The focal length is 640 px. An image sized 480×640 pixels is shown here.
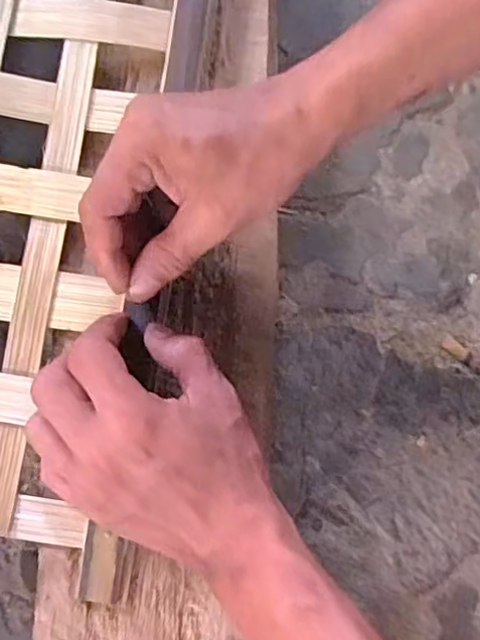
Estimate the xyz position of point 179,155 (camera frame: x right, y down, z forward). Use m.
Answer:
(-0.027, -0.070, 0.269)

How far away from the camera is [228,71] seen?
37.9 cm

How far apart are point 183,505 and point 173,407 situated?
0.140 ft

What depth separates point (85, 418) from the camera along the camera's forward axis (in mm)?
275

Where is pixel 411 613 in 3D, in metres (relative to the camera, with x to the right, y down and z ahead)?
(0.098, 0.174, 0.391)

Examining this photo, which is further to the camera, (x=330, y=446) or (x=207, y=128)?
(x=330, y=446)

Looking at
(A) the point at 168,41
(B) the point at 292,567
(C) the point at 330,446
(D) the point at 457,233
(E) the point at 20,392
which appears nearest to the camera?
(B) the point at 292,567

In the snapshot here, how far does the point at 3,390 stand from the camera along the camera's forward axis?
12.51 inches

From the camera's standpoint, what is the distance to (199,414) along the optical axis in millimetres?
289

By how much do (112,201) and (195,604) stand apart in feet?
0.67

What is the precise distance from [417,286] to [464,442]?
102 millimetres

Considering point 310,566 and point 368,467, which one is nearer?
point 310,566

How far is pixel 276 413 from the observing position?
39.7cm

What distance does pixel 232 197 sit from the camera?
28.2cm

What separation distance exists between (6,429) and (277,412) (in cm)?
16.4

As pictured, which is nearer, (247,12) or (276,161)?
(276,161)

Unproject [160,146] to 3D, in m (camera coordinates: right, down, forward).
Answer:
(-0.035, -0.074, 0.268)

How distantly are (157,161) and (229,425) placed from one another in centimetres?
12.2

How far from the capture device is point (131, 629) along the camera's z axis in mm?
314

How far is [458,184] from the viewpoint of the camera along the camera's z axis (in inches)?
17.44

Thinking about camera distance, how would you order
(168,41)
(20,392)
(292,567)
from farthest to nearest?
(168,41)
(20,392)
(292,567)

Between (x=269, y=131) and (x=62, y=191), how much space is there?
0.419 feet

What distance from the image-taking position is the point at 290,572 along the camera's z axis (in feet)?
0.86
